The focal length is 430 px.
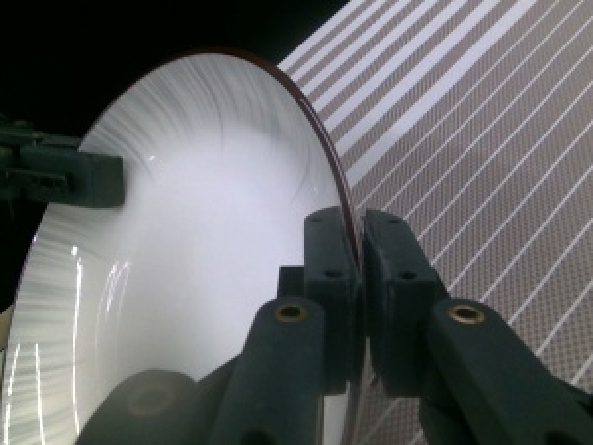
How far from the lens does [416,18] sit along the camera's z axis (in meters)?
0.296

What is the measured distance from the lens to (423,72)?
257 millimetres

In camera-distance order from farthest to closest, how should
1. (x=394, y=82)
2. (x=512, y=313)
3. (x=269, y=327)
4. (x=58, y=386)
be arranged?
(x=394, y=82) → (x=58, y=386) → (x=512, y=313) → (x=269, y=327)

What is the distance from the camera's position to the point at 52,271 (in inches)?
7.95

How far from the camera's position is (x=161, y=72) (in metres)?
0.176

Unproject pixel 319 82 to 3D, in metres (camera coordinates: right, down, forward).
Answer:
(0.016, -0.099, 0.300)

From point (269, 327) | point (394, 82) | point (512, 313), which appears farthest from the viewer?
point (394, 82)

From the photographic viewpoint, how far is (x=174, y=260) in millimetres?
187

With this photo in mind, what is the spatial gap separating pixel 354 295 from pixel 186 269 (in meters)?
0.119

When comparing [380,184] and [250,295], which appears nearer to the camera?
[250,295]

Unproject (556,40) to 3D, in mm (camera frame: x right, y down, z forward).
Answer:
(140, -98, 223)

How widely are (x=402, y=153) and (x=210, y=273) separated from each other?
118 mm

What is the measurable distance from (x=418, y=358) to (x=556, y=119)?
0.171m

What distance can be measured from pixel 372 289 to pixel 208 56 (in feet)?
0.385

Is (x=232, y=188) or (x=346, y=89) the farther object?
(x=346, y=89)

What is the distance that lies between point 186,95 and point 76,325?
116mm

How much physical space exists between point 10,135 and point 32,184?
0.140 ft

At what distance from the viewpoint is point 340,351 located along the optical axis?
0.248 feet

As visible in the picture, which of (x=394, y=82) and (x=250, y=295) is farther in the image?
(x=394, y=82)

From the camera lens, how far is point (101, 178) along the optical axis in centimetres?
18.8

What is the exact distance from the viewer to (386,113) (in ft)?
0.816

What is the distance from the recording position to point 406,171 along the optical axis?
216mm

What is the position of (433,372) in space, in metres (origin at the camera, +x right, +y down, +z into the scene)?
(0.023, 0.025, 0.071)
